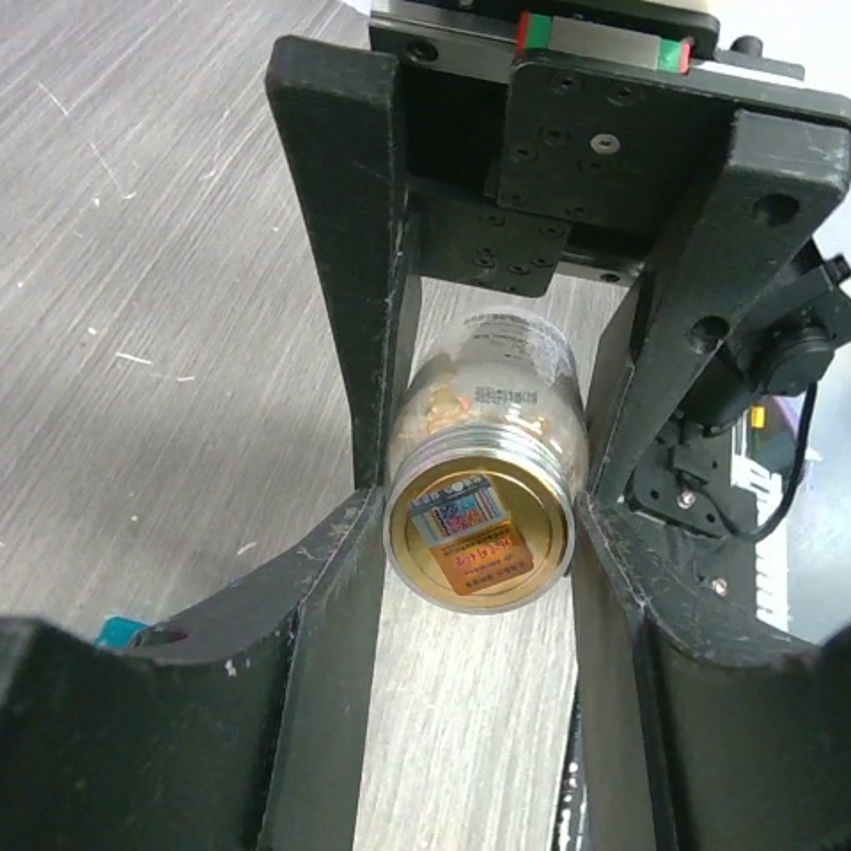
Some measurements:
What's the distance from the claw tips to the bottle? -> Roughly 1.8 cm
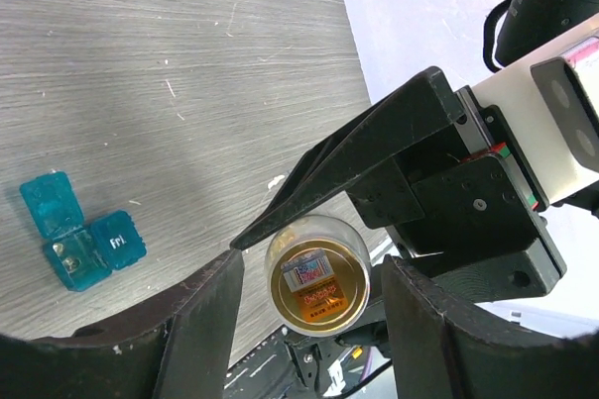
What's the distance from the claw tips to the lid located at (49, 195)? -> Roughly 19.4 cm
